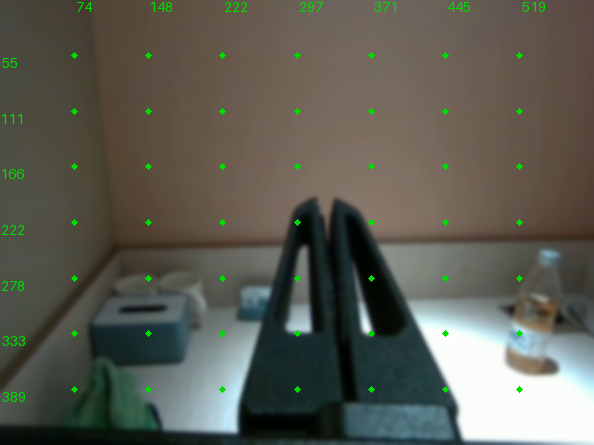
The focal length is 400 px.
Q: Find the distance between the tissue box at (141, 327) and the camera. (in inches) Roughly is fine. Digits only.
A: 28
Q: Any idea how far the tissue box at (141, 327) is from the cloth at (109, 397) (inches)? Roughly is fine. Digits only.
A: 6
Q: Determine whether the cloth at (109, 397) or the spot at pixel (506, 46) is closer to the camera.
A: cloth at (109, 397)
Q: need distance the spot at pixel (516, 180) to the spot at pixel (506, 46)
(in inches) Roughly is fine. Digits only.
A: 12
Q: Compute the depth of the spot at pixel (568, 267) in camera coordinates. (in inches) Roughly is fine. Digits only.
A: 42
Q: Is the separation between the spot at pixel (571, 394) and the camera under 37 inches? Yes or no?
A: yes
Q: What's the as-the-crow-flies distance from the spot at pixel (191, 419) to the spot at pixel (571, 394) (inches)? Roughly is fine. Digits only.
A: 25
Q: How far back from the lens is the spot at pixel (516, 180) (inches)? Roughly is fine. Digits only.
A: 39
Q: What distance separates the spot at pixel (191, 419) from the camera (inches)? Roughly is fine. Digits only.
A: 24
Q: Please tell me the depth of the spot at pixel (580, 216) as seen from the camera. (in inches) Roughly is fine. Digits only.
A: 42
